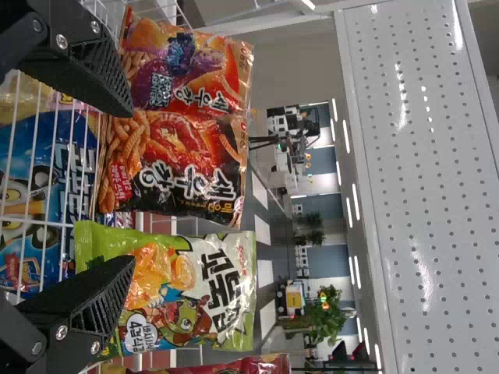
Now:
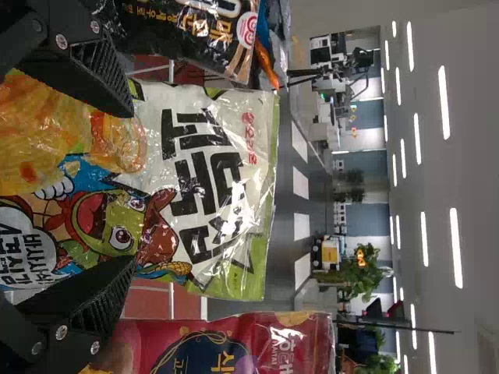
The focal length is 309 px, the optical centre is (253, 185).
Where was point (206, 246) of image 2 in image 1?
[224, 323]
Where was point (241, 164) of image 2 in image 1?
[239, 276]
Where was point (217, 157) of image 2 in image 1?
[228, 275]
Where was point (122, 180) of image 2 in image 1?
[185, 294]
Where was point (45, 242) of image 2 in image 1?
[152, 329]
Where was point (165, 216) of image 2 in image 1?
[205, 310]
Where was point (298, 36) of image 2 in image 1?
[256, 108]
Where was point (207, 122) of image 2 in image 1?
[222, 256]
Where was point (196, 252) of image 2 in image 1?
[220, 326]
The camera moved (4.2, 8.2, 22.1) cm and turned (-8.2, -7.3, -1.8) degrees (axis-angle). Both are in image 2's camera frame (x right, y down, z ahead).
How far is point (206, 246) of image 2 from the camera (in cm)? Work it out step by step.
Same point in image 1: (224, 323)
Lens distortion: small
With the camera's turn undone = (224, 323) rotated by (8.2, 7.3, 1.8) degrees = (261, 272)
Parallax in x = 261 - 206 = 55 px
Pixels from centre = 261 - 253 = 8 px
Depth = (focal length * move right - pixels from centre * move ahead) / parallax = (309 * 4.2 - 8 * 22.1) / 55 = (1297.8 - 176.8) / 55 = 1121 / 55 = 20.4 cm
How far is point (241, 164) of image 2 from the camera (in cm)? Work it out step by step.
Same point in image 1: (239, 276)
Lens distortion: small
With the camera's turn undone = (239, 276) rotated by (8.2, 7.3, 1.8) degrees = (276, 230)
Parallax in y = 230 - 164 = 66 px
Pixels from centre = 230 - 185 = 45 px
Depth = (focal length * move down - pixels from centre * move ahead) / parallax = (309 * 8.2 - 45 * 22.1) / 66 = (2533.8 - 994.5) / 66 = 1539.3 / 66 = 23.3 cm
